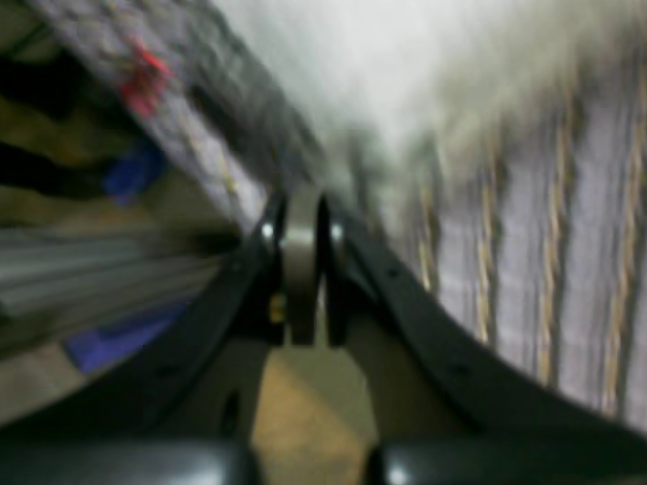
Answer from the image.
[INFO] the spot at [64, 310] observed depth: 229 mm.
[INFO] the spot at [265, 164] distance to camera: 203 mm.
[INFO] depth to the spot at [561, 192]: 166 mm.
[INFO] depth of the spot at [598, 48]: 159 mm.
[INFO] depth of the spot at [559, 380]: 172 mm.
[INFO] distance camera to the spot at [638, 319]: 163 mm.
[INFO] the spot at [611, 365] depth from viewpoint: 166 mm.
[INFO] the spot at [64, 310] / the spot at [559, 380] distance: 279 mm.
